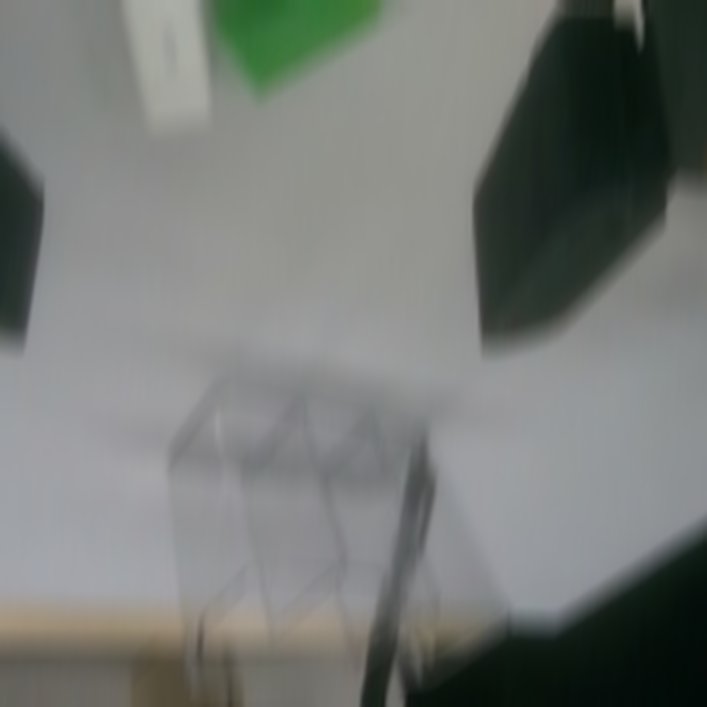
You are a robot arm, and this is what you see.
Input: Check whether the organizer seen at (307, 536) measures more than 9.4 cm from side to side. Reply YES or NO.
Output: YES
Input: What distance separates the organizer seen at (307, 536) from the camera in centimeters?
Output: It's 25.9 cm away.
